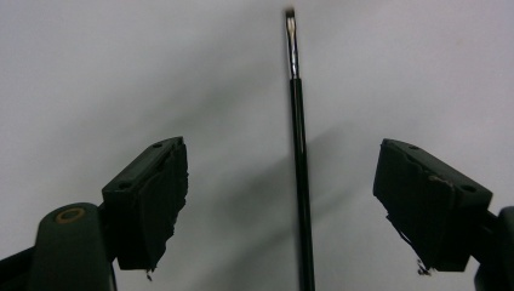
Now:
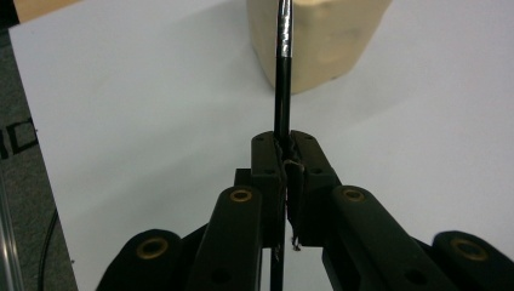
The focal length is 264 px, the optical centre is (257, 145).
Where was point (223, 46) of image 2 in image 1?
out of view
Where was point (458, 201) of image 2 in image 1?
out of view
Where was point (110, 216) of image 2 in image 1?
[34, 210]
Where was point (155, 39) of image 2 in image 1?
out of view
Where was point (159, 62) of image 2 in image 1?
out of view
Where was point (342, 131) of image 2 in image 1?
[366, 18]
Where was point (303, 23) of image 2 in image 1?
out of view
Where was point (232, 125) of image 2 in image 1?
[176, 43]
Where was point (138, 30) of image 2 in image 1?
out of view
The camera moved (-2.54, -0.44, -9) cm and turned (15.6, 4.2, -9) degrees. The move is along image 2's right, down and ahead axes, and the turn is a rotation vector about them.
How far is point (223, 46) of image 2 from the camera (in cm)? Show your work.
Match in image 1: out of view, so can't triangulate
Estimated depth ≈ 26.1 cm
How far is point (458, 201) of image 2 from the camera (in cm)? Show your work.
Match in image 1: out of view, so can't triangulate
Estimated depth ≈ 21.7 cm
